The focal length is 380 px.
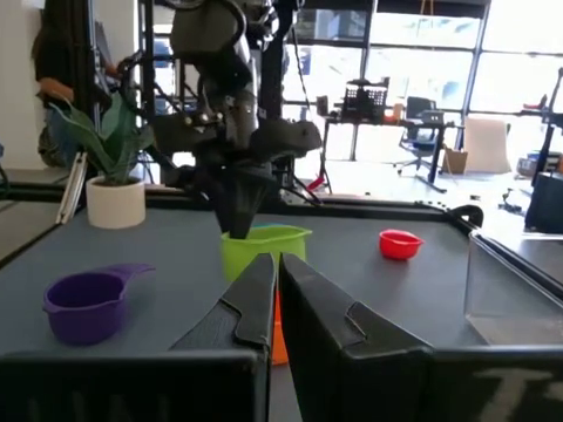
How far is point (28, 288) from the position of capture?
42.3 centimetres

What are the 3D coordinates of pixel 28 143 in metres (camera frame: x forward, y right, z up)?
(3.775, -2.673, 0.713)

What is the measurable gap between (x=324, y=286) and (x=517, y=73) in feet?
17.785

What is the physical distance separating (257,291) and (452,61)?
5.112 metres

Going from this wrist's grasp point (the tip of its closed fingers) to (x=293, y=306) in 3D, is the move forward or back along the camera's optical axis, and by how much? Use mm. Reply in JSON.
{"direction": "back", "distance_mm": 24}

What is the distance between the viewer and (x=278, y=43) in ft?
2.056

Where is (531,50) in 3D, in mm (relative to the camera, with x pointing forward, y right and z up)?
(4461, 2789, 1793)

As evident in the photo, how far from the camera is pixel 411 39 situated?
4386mm

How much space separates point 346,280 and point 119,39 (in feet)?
13.693

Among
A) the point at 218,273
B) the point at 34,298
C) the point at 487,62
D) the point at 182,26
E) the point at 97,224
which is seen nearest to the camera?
the point at 182,26

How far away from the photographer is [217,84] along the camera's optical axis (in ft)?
1.114

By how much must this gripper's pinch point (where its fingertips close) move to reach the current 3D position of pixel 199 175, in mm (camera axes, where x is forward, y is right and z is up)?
(269, -84, 54)

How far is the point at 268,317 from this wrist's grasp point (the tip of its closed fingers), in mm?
41

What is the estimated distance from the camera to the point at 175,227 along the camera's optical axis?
653mm

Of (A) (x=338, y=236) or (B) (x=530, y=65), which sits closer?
(A) (x=338, y=236)

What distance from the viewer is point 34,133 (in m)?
3.758

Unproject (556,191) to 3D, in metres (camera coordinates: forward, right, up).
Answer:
(3.432, 2.340, 0.165)

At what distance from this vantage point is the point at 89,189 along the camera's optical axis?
24.49 inches

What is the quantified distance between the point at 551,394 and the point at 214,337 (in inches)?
1.70

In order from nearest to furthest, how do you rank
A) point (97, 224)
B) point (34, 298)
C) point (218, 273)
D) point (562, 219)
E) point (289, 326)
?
point (289, 326) < point (34, 298) < point (218, 273) < point (97, 224) < point (562, 219)

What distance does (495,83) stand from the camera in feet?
14.964

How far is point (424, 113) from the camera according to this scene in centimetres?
453.2

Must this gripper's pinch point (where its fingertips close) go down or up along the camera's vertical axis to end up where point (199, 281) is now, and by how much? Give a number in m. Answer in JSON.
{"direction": "down", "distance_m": 0.073}

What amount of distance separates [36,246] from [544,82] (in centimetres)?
544.0

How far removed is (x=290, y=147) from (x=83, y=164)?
508 mm

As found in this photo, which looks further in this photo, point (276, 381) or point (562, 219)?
point (562, 219)

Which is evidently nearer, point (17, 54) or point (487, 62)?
point (17, 54)
